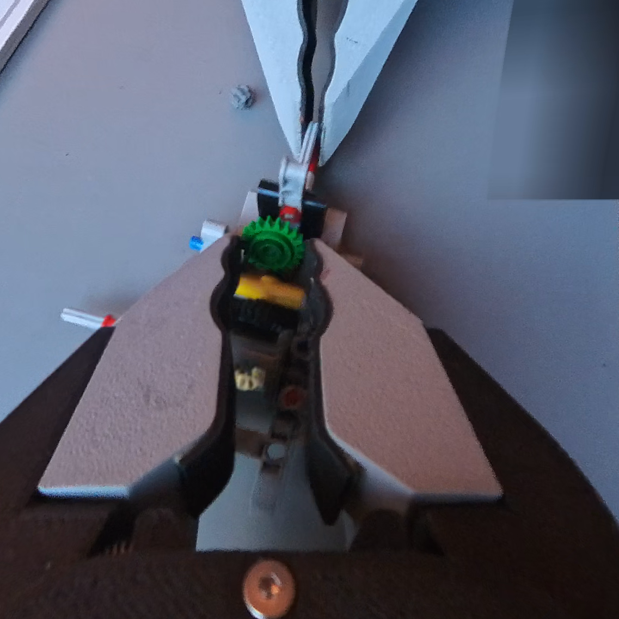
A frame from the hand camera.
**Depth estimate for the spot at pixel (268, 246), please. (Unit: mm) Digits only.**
142

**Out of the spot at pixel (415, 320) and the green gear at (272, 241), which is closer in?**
spot at pixel (415, 320)

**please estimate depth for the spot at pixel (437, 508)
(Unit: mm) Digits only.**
66

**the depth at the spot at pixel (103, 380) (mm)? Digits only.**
80

